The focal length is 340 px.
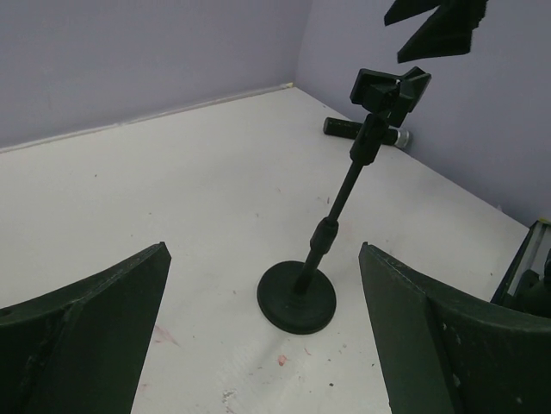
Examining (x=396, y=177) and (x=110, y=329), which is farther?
(x=396, y=177)

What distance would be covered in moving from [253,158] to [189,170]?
137 mm

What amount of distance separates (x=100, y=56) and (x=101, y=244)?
1.148 feet

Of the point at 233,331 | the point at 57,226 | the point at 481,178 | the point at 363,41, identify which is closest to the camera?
the point at 233,331

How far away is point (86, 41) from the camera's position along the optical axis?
22.02 inches

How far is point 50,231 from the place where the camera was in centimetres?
46.1

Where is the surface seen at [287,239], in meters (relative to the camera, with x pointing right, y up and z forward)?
(0.016, -0.045, 0.545)

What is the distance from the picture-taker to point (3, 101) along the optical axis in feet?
1.726

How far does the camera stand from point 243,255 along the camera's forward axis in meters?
0.502

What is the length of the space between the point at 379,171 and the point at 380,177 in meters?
0.023

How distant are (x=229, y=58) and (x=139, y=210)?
472 mm

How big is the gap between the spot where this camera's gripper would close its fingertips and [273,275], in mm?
330

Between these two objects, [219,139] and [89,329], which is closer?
[89,329]

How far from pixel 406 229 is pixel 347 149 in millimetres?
260

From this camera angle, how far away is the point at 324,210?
61.7cm

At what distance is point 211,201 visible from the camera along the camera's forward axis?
57.2cm

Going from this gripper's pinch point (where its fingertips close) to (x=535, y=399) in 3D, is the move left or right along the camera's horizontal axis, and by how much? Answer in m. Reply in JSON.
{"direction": "right", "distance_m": 0.047}

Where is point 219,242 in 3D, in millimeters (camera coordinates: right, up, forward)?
(-89, -48, 510)

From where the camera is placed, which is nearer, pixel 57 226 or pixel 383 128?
pixel 383 128

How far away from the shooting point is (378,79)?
26.5cm

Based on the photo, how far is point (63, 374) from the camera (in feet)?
0.254

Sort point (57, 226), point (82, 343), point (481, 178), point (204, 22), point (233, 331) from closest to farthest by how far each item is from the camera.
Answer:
point (82, 343) < point (233, 331) < point (57, 226) < point (204, 22) < point (481, 178)

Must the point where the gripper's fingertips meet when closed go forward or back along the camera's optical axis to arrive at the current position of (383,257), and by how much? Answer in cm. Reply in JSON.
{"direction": "back", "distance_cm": 2.7}

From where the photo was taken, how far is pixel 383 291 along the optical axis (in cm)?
11.7

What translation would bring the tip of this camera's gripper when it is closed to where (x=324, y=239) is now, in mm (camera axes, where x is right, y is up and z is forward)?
(58, -13, 226)

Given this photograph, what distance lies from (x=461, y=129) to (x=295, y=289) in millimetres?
597

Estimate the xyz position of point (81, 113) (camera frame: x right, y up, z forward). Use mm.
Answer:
(-369, 183, 628)
